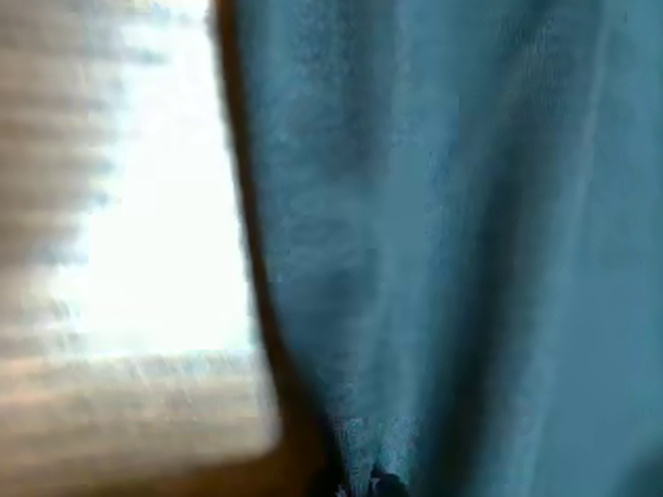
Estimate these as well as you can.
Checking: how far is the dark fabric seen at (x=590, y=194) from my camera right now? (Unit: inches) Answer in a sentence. The estimated depth of the dark fabric seen at (x=590, y=194) from the camera is 4.4in.
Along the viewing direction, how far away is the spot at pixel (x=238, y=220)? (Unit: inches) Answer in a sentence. Looking through the camera, the spot at pixel (x=238, y=220) is about 3.5in away.
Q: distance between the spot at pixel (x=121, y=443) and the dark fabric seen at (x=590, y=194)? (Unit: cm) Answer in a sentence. The Euclidean distance from the spot at pixel (x=121, y=443) to the dark fabric seen at (x=590, y=194) measures 8.1cm.
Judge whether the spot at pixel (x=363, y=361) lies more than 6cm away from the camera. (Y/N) Y
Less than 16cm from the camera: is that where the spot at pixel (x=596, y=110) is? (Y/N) Y
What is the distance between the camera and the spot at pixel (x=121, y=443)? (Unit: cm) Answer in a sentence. Along the camera's viewing axis, the spot at pixel (x=121, y=443) is 8.8cm out.
